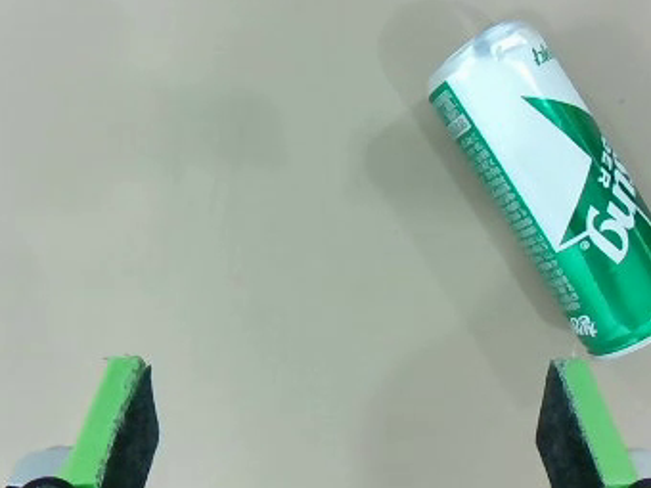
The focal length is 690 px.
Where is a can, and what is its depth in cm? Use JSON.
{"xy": [508, 102], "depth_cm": 25.4}
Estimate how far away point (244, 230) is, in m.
0.304
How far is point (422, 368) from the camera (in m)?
0.299
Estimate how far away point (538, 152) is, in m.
0.251
